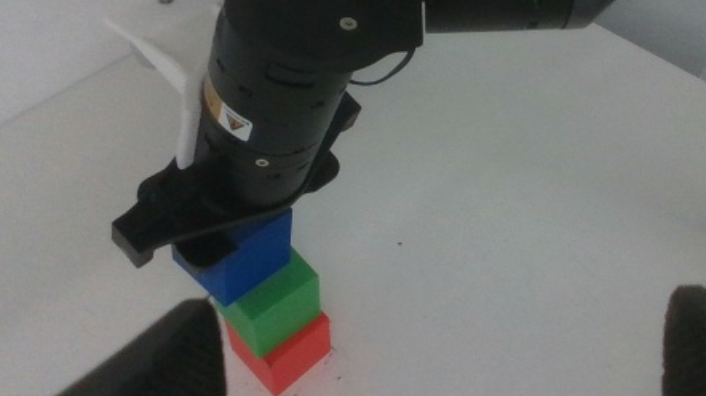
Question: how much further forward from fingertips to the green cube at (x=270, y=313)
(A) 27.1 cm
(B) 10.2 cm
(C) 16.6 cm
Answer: A

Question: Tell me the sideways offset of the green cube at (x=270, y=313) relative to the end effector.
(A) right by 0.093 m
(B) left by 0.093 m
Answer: B

